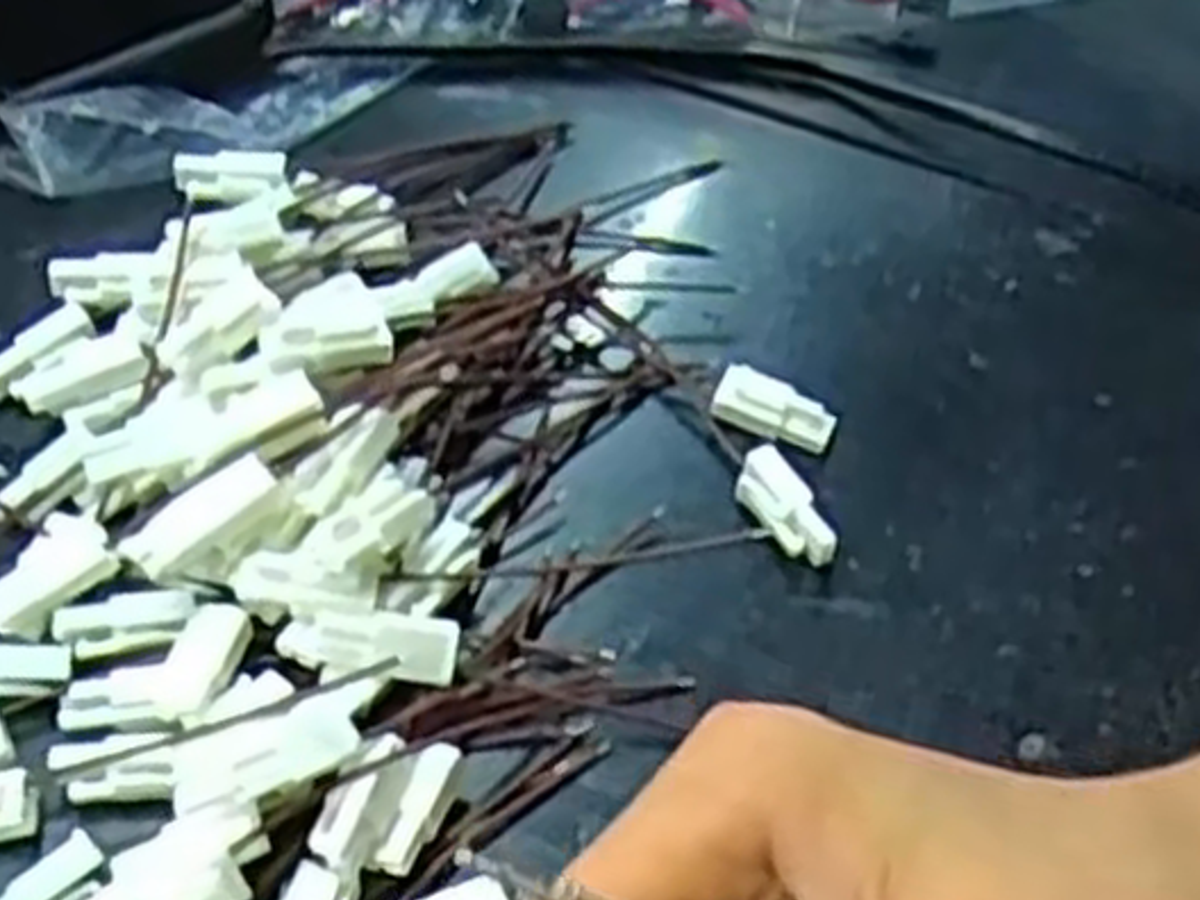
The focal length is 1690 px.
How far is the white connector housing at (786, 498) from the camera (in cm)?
33.4
